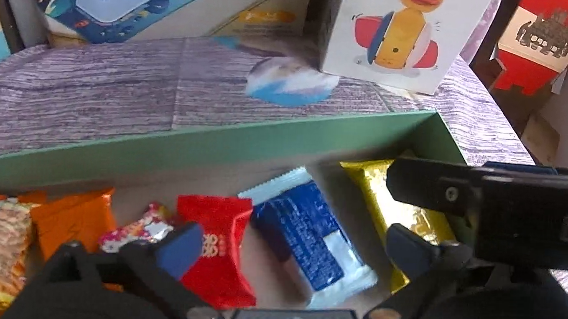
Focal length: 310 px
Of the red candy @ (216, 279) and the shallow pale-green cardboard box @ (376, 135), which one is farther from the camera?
the shallow pale-green cardboard box
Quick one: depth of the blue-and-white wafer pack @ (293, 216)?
0.196m
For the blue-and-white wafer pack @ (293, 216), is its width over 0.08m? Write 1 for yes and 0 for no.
0
